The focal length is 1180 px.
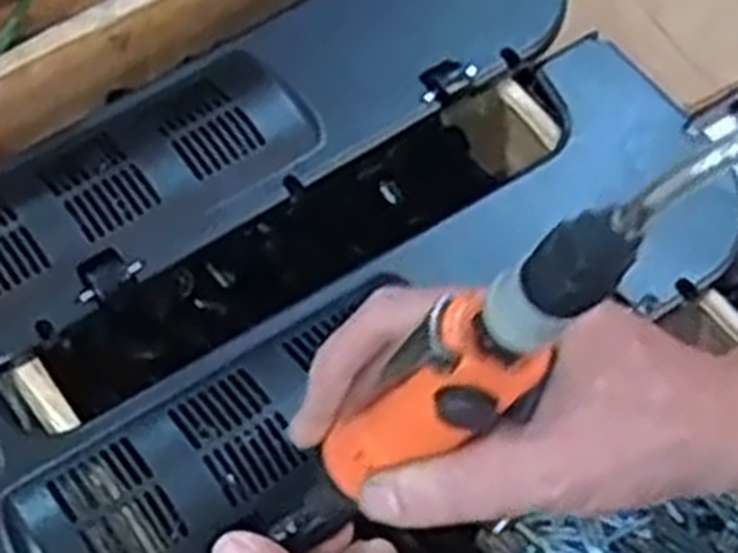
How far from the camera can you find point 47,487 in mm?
562

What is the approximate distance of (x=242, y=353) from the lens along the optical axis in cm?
60.8

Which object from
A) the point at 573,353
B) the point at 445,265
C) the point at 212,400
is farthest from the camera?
the point at 445,265

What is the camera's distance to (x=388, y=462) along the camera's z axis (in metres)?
0.435

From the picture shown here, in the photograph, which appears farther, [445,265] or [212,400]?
[445,265]

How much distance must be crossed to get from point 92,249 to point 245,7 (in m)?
0.264

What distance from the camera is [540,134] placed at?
72.5cm

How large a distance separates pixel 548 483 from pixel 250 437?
209 millimetres

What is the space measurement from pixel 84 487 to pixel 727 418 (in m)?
0.301

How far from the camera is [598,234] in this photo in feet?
1.070

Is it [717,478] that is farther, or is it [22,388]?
[22,388]

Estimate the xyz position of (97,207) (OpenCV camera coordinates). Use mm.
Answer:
(-147, -38, 630)

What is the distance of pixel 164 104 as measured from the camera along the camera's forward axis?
66.4 centimetres

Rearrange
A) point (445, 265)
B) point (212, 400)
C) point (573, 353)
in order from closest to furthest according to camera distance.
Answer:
point (573, 353)
point (212, 400)
point (445, 265)

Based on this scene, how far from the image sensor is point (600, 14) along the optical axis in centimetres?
85.5

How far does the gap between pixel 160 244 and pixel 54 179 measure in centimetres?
7.0

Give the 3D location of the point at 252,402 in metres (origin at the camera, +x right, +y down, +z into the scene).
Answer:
(-0.059, 0.064, 0.594)

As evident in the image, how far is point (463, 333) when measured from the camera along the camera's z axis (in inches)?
14.81

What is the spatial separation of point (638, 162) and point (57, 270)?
0.332m

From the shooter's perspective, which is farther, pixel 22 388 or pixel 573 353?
pixel 22 388

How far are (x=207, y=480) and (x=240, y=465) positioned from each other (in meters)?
0.019

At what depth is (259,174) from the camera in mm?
661

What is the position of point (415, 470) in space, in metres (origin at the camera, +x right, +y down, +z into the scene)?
(0.016, 0.069, 0.425)
